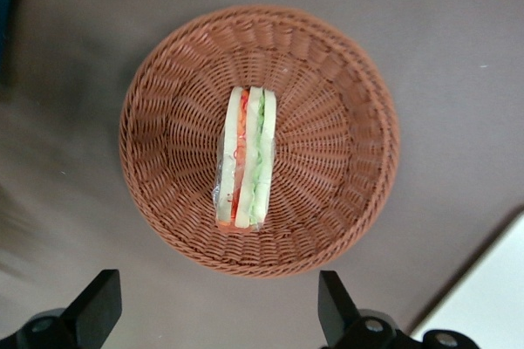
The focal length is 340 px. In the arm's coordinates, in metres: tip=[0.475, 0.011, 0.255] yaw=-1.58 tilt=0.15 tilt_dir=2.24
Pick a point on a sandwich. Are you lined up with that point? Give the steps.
Sandwich: pixel (245, 157)
Spot straight below the gripper: (252, 179)
Gap right in the image ≈ -0.008 m
Gap up in the image ≈ 0.018 m
Image right, in the arm's axes = (cos(yaw), sin(yaw)) = (cos(-1.58), sin(-1.58)) = (-0.009, -1.000)
Image up, in the arm's axes = (-sin(yaw), cos(yaw)) = (1.000, -0.009)
Move = gap right * image right + gap up * image up = -0.008 * (-0.009, -1.000) + 0.018 * (1.000, -0.009) = (0.018, 0.008) m
Goal = tip + move = (0.475, 0.011) + (0.018, 0.008) = (0.493, 0.019) m
Length of the move = sqrt(0.018^2 + 0.008^2) = 0.01970 m
Lined up (within 0.02 m)? 0.01970 < 0.02, so yes
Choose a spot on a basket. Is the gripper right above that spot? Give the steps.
Basket: pixel (332, 84)
Spot straight below the gripper: (252, 179)
Gap right in the image ≈ 0.079 m
Gap up in the image ≈ 0.085 m
Image right, in the arm's axes = (cos(yaw), sin(yaw)) = (cos(-1.58), sin(-1.58)) = (-0.009, -1.000)
Image up, in the arm's axes = (-sin(yaw), cos(yaw)) = (1.000, -0.009)
Move = gap right * image right + gap up * image up = 0.079 * (-0.009, -1.000) + 0.085 * (1.000, -0.009) = (0.084, -0.080) m
Goal = tip + move = (0.475, 0.011) + (0.084, -0.080) = (0.559, -0.069) m
Length of the move = sqrt(0.084^2 + (-0.080)^2) = 0.116 m
Lined up (within 0.02 m)? 0.116 >= 0.02, so no
